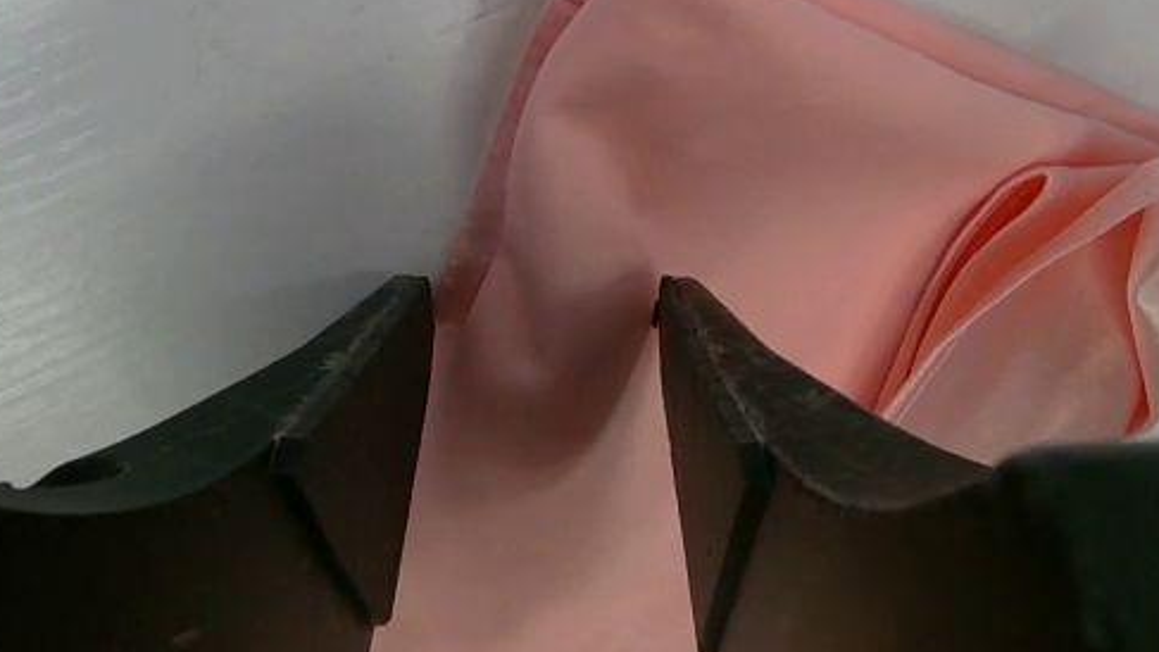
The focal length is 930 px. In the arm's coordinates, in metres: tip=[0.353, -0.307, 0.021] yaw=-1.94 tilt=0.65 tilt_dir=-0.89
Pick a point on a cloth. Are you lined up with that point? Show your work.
Cloth: at (957, 229)
Where the gripper would land if lowered vertically: (543, 290)
Gap right in the picture ≈ 0.086 m
Gap up in the picture ≈ -0.004 m
Picture right, in the arm's axes = (cos(yaw), sin(yaw)) = (cos(-1.94), sin(-1.94)) = (-0.361, -0.933)
Picture up, in the arm's axes = (-sin(yaw), cos(yaw)) = (0.933, -0.361)
Move = gap right × picture right + gap up × picture up = 0.086 × (-0.361, -0.933) + (-0.004) × (0.933, -0.361) = (-0.035, -0.079) m
Target = tip + move = (0.353, -0.307) + (-0.035, -0.079) = (0.318, -0.386) m
Length of the move = √((-0.035)² + (-0.079)²) = 0.086 m
Lined up (within 0.02 m)? 0.086 ≥ 0.02, so no
